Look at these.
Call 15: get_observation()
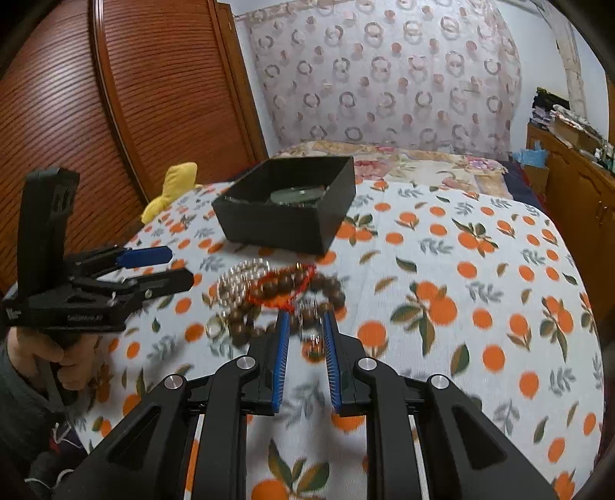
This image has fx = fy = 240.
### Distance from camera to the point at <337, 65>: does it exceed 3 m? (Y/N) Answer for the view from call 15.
N.

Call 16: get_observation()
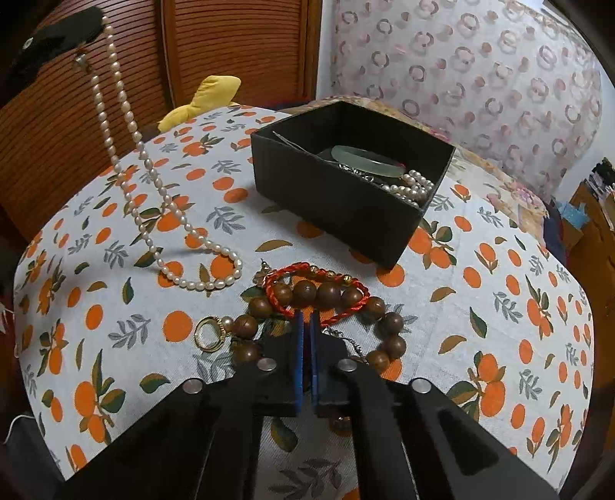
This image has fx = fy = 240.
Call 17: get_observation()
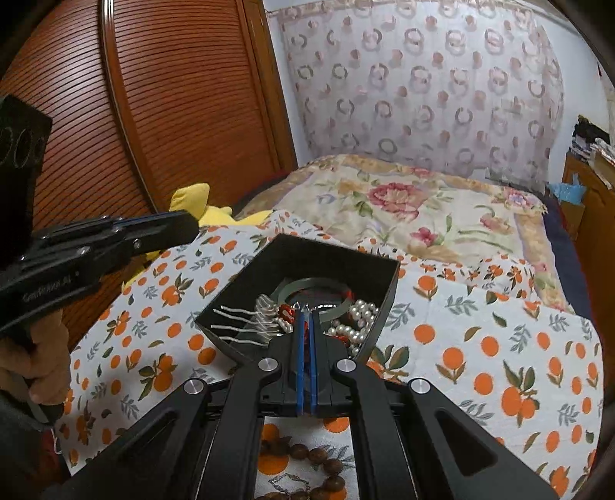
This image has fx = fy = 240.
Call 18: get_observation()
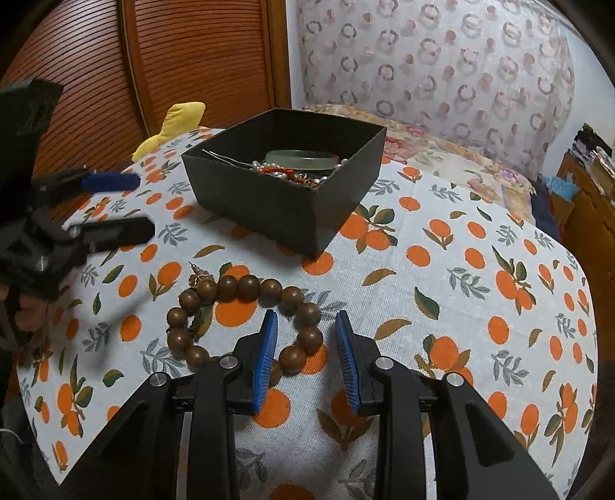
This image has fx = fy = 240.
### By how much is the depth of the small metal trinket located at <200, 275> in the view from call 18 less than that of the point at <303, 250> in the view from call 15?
0.085 m.

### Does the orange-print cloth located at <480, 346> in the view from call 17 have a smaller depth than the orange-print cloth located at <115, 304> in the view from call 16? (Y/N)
N.

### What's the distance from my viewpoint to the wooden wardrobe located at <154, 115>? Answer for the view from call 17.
Around 0.592 m.

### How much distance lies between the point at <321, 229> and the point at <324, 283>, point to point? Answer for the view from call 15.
Around 0.049 m.

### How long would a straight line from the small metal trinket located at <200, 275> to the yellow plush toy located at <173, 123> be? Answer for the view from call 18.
Around 0.529 m.

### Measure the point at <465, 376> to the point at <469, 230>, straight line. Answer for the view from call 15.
Around 0.165 m.

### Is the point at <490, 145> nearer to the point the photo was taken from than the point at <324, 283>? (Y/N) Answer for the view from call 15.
N.

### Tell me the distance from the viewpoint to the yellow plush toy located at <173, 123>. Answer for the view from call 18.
Around 0.450 m.

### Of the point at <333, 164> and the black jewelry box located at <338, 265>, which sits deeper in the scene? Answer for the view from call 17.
The point at <333, 164>.

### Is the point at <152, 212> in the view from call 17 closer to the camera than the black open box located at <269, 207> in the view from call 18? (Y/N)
N.

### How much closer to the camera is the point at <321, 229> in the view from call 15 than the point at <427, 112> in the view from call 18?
1.216 m.

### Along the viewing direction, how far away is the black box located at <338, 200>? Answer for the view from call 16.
Around 0.141 m.

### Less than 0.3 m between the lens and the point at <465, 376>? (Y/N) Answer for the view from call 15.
Y.

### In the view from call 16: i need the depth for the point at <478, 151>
Around 1.374 m.

